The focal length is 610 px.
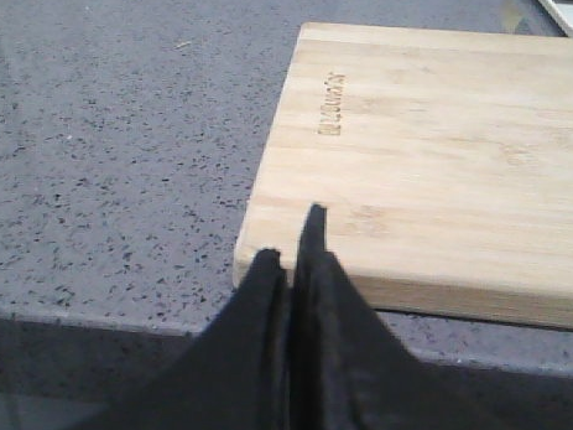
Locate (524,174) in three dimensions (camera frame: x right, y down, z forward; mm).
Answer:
(95, -16, 241)

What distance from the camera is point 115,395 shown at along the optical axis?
0.689 ft

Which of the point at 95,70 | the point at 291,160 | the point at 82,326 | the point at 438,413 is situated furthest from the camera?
the point at 95,70

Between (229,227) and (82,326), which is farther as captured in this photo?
(229,227)

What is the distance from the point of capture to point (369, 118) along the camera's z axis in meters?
0.277

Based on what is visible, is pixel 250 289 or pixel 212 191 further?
pixel 212 191

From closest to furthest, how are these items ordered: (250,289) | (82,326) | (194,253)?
(250,289) < (82,326) < (194,253)

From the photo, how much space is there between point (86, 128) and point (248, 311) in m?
0.230

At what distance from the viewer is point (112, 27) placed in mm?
415

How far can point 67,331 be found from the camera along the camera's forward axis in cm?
19.9

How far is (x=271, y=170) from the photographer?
0.237 metres

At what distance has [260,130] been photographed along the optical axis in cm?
29.9

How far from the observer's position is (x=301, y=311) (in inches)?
4.40

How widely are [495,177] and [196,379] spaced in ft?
0.632

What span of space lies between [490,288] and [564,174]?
8.1 centimetres

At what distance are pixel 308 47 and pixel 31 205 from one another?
0.179 metres

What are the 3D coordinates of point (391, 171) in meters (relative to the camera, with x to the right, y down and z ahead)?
(0.042, -0.017, 0.240)

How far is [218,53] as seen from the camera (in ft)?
1.251

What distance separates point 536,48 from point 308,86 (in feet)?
0.499

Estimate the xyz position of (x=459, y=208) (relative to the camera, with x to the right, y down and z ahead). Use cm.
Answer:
(6.3, -0.2, 22.1)

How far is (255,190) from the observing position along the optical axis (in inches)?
8.90

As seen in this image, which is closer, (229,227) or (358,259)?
(358,259)
